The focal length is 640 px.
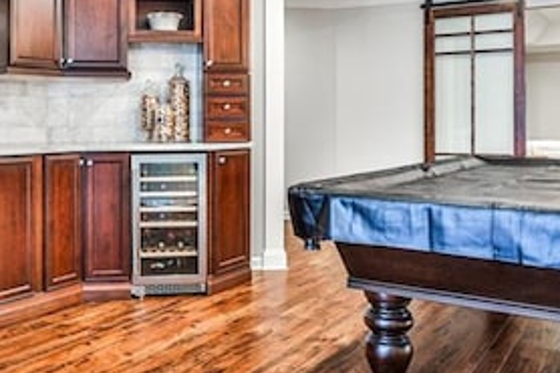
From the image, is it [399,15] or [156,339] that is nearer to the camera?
[156,339]

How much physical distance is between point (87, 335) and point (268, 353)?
37.7 inches

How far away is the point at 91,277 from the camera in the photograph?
13.1 feet

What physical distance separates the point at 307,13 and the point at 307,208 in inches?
219

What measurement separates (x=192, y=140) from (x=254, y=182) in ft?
2.00

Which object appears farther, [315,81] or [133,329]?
[315,81]

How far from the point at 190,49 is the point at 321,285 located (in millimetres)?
1896

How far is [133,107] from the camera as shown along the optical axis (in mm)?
4468

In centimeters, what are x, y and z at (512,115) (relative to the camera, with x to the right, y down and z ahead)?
(233, -74, 677)

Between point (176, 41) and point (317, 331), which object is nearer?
point (317, 331)

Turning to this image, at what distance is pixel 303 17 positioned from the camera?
297 inches

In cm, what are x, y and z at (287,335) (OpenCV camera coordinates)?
(2, 76, 345)

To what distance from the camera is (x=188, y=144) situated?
416 cm

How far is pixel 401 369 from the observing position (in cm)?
260

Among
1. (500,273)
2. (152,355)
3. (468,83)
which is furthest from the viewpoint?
(468,83)

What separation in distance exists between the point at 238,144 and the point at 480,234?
8.09 ft

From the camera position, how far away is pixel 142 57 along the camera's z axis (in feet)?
14.7

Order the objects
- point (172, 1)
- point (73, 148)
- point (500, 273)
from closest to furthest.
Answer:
1. point (500, 273)
2. point (73, 148)
3. point (172, 1)

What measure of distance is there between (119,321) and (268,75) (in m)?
2.12

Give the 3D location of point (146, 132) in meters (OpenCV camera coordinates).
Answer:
(-0.96, -0.39, 4.44)

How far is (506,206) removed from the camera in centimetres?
208

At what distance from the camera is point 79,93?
14.3ft

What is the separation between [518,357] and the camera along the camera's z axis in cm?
325
